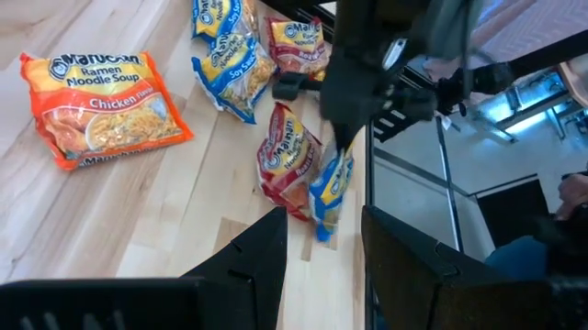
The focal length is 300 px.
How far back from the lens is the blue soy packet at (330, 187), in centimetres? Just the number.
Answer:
37.3
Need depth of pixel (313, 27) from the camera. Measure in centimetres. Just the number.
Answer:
51.2
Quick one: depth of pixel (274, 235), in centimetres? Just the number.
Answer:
7.9
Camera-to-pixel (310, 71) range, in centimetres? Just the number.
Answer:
50.9
